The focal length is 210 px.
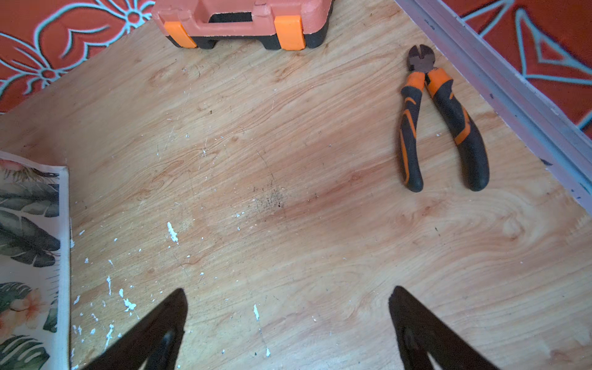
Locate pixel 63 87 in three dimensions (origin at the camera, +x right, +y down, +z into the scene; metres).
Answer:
(-0.477, -0.182, 0.436)

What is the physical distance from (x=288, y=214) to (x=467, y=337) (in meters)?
0.178

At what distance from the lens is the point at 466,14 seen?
288 mm

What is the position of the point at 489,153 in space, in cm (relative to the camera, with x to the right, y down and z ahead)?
(19.2, -2.4, 19.8)

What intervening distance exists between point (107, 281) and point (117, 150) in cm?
18.6

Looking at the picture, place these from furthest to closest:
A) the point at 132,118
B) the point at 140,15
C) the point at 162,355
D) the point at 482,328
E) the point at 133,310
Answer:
1. the point at 140,15
2. the point at 132,118
3. the point at 133,310
4. the point at 482,328
5. the point at 162,355

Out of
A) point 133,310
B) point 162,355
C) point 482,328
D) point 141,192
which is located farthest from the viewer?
point 141,192

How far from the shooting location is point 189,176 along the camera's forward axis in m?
0.281

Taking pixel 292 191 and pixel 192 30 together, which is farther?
pixel 192 30

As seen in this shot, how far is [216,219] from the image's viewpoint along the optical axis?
0.252 meters

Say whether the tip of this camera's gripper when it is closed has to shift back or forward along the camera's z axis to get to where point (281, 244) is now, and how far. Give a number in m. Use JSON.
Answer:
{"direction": "forward", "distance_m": 0.129}

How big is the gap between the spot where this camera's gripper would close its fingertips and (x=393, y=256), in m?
0.139

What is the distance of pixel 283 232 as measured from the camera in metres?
0.227

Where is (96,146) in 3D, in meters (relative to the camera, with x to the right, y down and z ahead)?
(-0.326, -0.053, 0.351)

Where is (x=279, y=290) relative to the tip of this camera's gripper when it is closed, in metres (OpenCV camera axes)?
(-0.011, 0.055, 0.116)

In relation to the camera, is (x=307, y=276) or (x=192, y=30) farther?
(x=192, y=30)

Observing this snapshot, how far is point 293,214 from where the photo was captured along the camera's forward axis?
23.0cm

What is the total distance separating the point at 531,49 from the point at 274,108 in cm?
30.3

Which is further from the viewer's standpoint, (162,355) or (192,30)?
(192,30)

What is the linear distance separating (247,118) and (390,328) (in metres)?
0.268

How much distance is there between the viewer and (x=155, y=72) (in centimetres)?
36.8

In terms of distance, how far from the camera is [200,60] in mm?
344

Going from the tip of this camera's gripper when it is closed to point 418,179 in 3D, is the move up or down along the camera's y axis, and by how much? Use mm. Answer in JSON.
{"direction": "up", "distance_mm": 51}

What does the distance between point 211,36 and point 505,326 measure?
1.466 ft

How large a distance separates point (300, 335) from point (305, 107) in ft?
0.768

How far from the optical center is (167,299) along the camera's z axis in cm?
8.5

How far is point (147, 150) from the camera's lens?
0.316 metres
